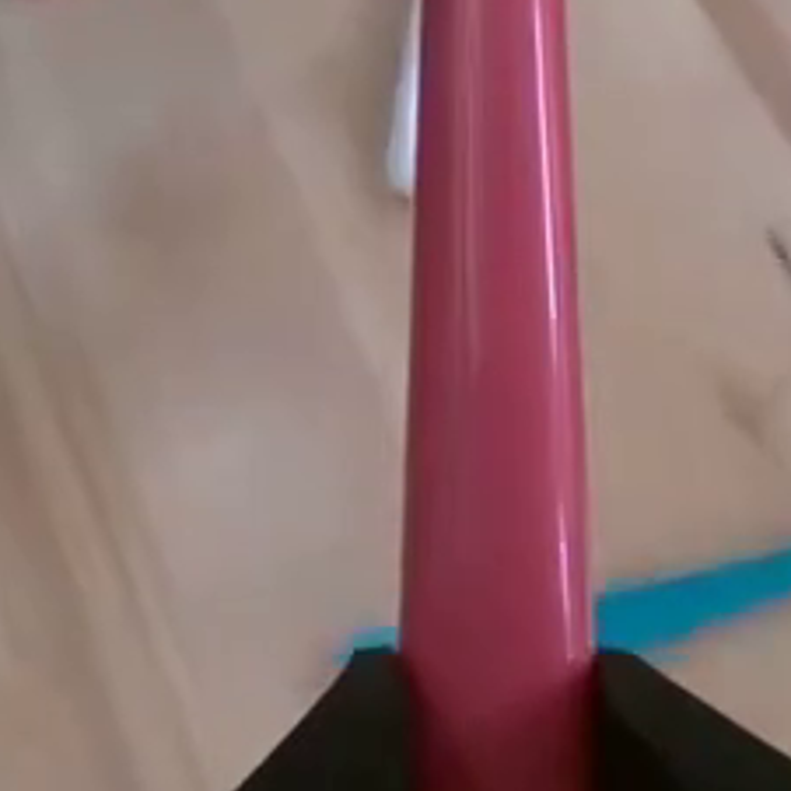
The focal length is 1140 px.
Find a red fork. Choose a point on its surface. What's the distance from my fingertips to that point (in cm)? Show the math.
Where the fingertips would meet: pixel (510, 696), depth ≈ 10.9 cm
Red fork: pixel (495, 621), depth ≈ 9.6 cm
Ahead = object depth − fingertip depth = 9.6 − 10.9 = -1.3 cm
Right of the fingertips ≈ -0.3 cm
Down from the fingertips ≈ -0.9 cm
Distance = √(ahead² + right² + down²) = √((-1.3)² + (-0.3)² + (-0.9)²) = 1.6 cm
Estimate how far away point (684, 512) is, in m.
0.18
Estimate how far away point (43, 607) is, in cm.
19.3
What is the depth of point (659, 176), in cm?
20.5
